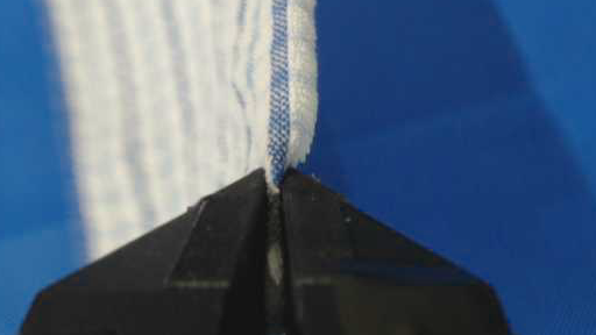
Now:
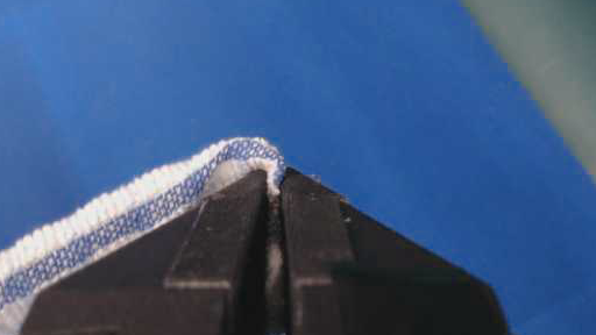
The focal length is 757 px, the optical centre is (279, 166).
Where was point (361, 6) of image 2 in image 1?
out of view
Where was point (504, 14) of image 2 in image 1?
out of view
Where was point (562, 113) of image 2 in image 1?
out of view
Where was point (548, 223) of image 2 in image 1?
out of view
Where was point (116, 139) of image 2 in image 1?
out of view
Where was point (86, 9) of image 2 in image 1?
out of view
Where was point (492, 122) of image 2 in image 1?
out of view
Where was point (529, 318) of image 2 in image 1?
out of view
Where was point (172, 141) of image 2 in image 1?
out of view
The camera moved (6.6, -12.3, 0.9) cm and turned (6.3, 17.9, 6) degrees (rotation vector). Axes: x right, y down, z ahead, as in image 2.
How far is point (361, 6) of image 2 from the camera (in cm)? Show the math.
In image 1: out of view, so can't triangulate
Estimated depth ≈ 40.4 cm
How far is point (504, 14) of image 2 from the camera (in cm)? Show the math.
In image 1: out of view, so can't triangulate
Estimated depth ≈ 39.9 cm
